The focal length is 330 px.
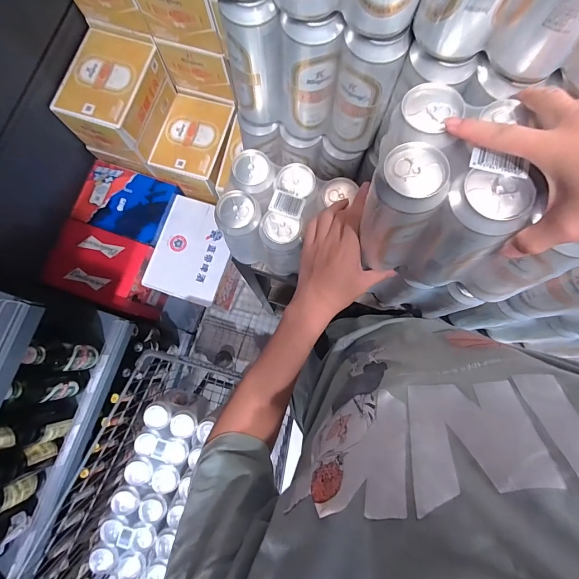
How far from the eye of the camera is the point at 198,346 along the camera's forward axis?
58.20 inches

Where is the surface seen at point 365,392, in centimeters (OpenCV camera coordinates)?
(6.9, 9.4, 30.4)

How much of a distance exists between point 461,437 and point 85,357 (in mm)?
861

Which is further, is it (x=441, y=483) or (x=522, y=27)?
(x=522, y=27)

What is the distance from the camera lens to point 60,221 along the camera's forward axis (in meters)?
1.176

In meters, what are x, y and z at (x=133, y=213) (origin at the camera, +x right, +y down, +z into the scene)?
(-0.536, -0.262, 1.145)

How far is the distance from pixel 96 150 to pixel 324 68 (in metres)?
1.055

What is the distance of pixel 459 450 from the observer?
0.212 metres

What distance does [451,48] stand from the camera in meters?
0.297

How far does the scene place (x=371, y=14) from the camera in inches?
11.04

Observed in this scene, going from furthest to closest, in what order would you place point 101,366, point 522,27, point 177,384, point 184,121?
point 184,121, point 177,384, point 101,366, point 522,27

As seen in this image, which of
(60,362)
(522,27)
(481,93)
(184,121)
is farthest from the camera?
(184,121)

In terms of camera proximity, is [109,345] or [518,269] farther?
[109,345]

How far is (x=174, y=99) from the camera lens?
1125 mm

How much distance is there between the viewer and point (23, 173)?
1005mm

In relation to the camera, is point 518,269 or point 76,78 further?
point 76,78

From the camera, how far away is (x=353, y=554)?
18.3 centimetres

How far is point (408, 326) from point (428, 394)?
0.138 meters

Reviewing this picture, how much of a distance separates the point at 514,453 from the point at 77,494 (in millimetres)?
1080

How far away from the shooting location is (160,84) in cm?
104.0

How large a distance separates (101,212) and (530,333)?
4.128 feet

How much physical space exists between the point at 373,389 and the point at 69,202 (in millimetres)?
1290

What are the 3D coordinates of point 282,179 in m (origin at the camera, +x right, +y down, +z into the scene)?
(-0.010, -0.154, 0.467)
